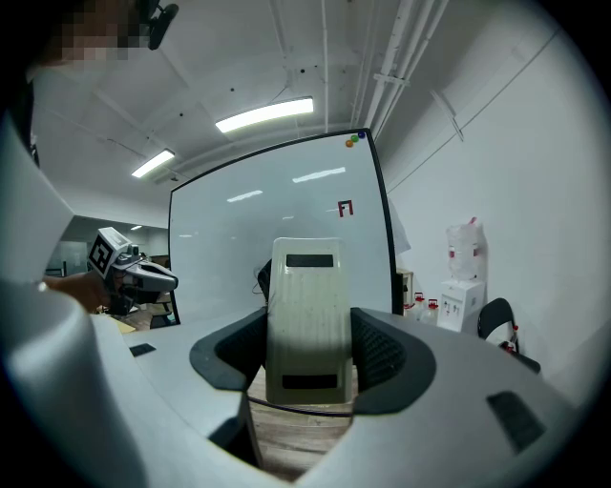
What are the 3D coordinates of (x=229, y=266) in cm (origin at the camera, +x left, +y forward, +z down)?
(35.6, 59.3, 12.0)

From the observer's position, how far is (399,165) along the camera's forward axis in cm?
200.8

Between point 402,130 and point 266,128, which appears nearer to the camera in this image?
point 402,130

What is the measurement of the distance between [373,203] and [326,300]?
0.484 m

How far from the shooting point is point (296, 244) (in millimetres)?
100

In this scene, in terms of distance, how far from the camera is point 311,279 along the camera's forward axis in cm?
9.1

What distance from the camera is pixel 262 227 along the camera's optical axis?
0.566 m

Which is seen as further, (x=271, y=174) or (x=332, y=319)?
(x=271, y=174)

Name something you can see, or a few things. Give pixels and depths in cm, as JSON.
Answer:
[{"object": "eraser", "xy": [306, 305], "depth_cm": 8.4}]

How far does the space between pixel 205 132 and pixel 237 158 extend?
285.5 centimetres

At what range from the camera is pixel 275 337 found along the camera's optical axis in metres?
0.078

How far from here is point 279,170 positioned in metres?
0.565

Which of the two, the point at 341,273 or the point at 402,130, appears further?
the point at 402,130

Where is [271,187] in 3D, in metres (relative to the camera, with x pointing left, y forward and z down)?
(0.155, 0.567, -0.218)

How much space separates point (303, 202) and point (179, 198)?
0.810 meters

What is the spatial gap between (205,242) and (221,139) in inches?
120.61

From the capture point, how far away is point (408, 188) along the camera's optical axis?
189.7cm

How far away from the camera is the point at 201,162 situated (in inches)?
113.49
